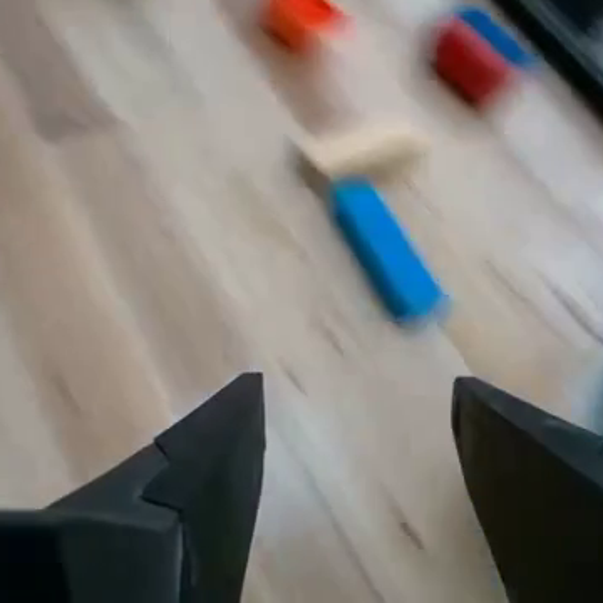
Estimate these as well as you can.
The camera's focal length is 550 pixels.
**Check: the blue bar at [389, 252] lies to the left of the end effector?**
no

**What forward advance puts the fingertips level with the blue bar at [389, 252]?**
about 15.9 centimetres

